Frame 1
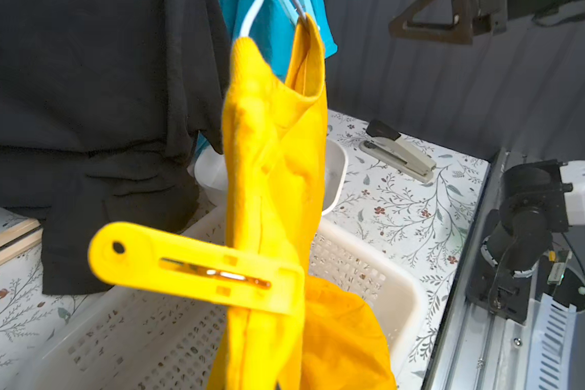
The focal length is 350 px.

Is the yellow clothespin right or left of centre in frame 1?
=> left
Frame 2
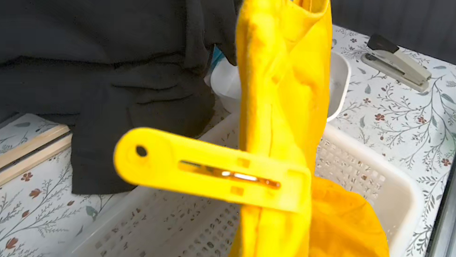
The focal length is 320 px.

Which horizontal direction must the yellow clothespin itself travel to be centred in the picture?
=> right
